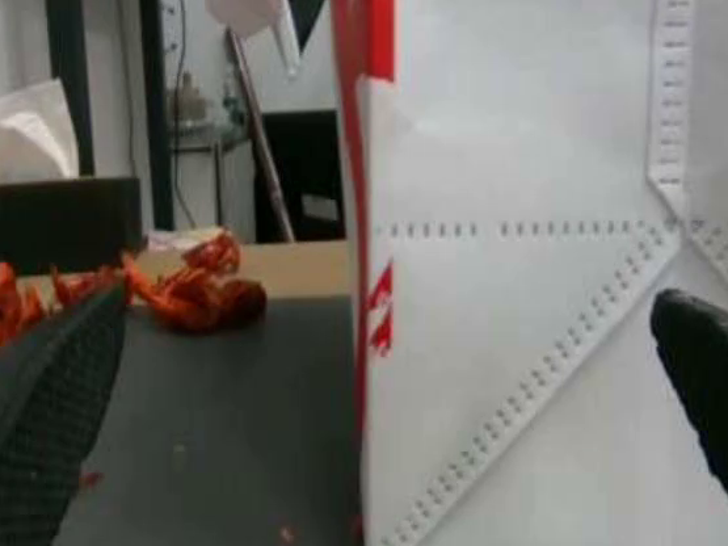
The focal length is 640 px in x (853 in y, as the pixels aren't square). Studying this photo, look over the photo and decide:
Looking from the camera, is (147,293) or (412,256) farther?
(147,293)

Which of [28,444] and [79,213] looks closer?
[28,444]

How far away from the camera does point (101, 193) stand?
681 mm

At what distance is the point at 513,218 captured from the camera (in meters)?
0.202

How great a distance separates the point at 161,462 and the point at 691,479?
0.237 m

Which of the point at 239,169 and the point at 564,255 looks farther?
the point at 239,169

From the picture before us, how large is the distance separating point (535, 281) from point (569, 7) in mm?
64

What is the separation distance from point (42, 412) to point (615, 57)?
17.8 centimetres

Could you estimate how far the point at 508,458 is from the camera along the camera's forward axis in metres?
0.210

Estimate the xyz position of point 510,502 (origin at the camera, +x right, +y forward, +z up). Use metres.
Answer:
(0.048, 0.212, -0.057)

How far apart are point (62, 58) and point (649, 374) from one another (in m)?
0.890

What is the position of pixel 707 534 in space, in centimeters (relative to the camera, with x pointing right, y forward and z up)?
(11.2, 21.2, -6.4)

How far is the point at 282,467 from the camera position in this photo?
0.311 m

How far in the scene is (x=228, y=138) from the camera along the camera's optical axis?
2247mm

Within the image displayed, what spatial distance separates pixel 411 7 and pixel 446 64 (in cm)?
1.7

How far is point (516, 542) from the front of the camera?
0.702 ft

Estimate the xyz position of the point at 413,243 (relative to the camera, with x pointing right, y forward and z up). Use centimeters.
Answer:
(1.5, 20.0, 0.7)

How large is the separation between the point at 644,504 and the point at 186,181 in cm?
171.4

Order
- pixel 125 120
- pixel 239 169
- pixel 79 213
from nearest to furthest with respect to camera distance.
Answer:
pixel 79 213 → pixel 125 120 → pixel 239 169

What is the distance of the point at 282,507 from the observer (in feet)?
0.920

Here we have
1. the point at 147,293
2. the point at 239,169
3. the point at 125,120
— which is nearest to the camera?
the point at 147,293

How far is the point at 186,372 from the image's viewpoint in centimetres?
41.9

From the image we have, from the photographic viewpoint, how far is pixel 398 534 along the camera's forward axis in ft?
0.703
